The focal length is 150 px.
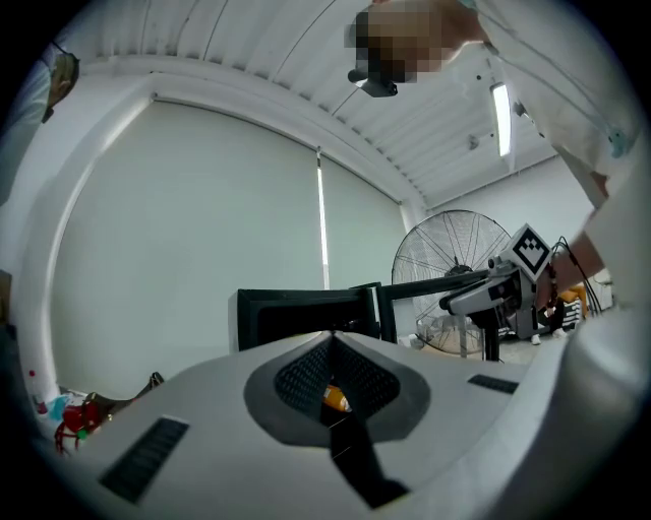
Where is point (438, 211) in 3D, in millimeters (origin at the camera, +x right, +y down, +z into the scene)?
(2281, -958, 2663)

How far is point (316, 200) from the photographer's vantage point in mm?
1256

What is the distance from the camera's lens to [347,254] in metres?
1.310

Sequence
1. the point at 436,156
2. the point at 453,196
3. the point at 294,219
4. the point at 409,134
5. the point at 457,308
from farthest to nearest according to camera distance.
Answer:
the point at 453,196 → the point at 436,156 → the point at 409,134 → the point at 294,219 → the point at 457,308

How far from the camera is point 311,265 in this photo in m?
1.063

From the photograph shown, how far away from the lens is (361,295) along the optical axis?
0.460 m

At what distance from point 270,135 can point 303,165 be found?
424 mm

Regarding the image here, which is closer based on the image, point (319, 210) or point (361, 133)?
point (319, 210)

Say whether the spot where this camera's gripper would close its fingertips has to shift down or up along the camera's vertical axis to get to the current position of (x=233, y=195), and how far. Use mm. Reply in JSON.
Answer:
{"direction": "up", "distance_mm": 446}

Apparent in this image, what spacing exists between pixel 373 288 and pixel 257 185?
99.8cm

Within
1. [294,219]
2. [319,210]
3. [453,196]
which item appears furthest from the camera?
[453,196]

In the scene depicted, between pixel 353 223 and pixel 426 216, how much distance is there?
221.7cm

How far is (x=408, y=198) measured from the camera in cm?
234.5

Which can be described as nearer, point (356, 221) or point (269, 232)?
point (269, 232)

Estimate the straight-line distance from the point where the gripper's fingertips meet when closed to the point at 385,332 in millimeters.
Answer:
345

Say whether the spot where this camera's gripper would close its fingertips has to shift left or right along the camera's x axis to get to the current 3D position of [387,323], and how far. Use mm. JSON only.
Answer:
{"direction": "right", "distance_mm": 157}

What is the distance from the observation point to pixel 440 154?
5.628 ft

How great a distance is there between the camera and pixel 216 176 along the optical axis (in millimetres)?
776

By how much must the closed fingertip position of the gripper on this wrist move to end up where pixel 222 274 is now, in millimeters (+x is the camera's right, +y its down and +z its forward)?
(-550, 31, 592)

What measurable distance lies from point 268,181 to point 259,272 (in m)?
0.669

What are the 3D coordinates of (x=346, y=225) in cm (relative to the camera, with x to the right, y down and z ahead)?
(17.8, -30.2, 139.6)

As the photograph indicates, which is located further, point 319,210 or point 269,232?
point 319,210

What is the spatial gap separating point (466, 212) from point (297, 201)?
3.630ft

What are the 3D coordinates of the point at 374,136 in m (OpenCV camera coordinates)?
(0.605, -1.553, 1.602)

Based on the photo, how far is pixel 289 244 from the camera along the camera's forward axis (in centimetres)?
99.7

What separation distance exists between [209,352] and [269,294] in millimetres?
670

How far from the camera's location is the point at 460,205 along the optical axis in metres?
2.366
